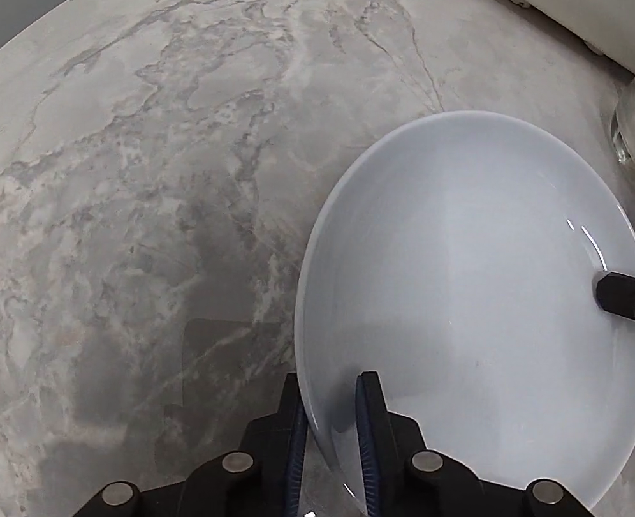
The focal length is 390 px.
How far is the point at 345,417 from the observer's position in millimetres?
126

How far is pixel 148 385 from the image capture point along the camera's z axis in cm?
19.1

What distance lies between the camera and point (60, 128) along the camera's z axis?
21.3cm

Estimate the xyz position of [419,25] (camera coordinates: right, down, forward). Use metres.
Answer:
(0.080, -0.191, 0.274)

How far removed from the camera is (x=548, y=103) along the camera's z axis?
0.278 metres

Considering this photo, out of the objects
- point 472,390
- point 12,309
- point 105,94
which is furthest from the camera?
point 105,94

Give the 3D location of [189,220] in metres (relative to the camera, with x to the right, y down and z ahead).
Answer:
(-0.071, -0.022, 0.214)

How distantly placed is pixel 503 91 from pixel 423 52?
7.0cm

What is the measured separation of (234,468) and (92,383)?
159mm

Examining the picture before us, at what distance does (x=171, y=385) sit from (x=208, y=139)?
143 mm

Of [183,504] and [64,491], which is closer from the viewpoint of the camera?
[183,504]

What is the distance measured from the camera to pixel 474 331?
164 mm

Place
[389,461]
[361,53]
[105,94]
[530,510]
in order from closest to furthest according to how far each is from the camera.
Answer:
[530,510], [389,461], [105,94], [361,53]

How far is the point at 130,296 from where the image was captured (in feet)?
0.655

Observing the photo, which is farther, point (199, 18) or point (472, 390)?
point (199, 18)

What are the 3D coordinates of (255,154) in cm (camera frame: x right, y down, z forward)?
(-3.7, -6.2, 22.8)

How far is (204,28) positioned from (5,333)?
242 millimetres

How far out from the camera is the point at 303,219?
224mm

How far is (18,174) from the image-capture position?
0.201 metres

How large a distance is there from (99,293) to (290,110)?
15.8 centimetres

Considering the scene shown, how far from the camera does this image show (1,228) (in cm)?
19.2

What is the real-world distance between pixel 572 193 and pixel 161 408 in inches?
9.41

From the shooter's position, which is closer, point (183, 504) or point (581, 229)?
point (183, 504)
